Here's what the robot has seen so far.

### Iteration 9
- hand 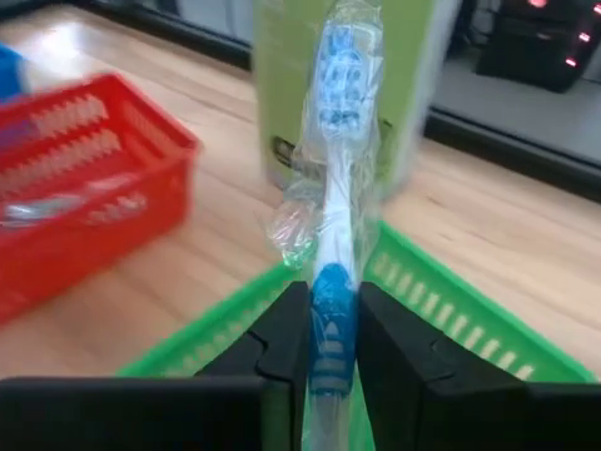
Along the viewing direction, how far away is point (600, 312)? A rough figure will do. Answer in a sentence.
I'd estimate 0.22 m.


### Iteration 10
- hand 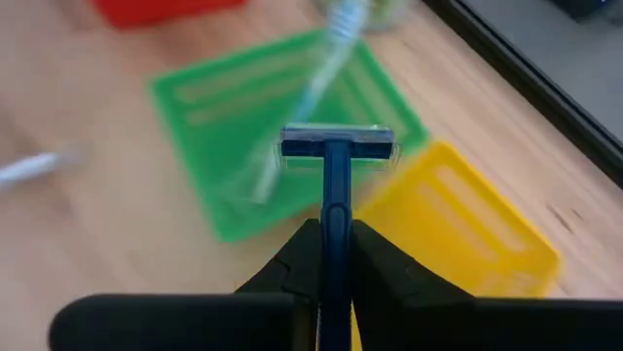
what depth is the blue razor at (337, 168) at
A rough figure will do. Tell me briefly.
Approximately 0.10 m.

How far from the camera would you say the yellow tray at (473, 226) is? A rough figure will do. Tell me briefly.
Looks like 0.23 m.

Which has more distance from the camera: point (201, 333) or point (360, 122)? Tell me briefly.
Point (360, 122).


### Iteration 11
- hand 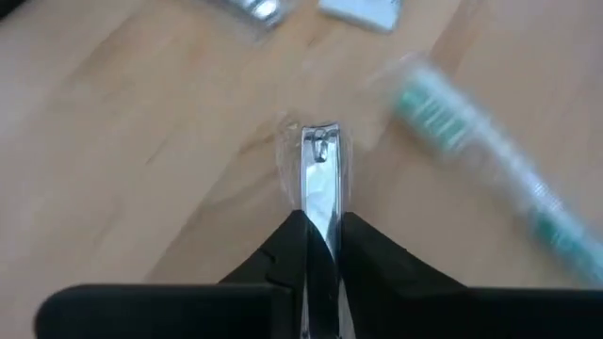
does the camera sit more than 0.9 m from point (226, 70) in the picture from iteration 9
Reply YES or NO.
NO

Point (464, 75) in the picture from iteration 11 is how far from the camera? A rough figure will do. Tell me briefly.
About 0.13 m.

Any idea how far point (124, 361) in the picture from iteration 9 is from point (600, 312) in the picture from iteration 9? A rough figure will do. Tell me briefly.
Roughly 0.25 m in a straight line.

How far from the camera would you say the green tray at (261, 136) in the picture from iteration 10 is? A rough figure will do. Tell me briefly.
Maybe 0.25 m.

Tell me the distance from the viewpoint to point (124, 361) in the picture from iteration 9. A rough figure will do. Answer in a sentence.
The camera is 0.19 m from point (124, 361) in the picture from iteration 9.

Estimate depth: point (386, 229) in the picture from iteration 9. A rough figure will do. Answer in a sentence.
I'd estimate 0.18 m.

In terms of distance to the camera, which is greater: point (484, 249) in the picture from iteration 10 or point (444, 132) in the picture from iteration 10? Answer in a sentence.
My answer is point (444, 132) in the picture from iteration 10.

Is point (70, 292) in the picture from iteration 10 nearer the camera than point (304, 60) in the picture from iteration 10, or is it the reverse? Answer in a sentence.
Point (70, 292) in the picture from iteration 10 is in front.

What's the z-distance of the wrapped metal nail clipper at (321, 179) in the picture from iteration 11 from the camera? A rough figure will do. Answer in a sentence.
It's about 0.10 m away.

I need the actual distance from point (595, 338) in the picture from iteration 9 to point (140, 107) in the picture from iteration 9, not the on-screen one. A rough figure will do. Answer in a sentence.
It comes to 0.29 m.

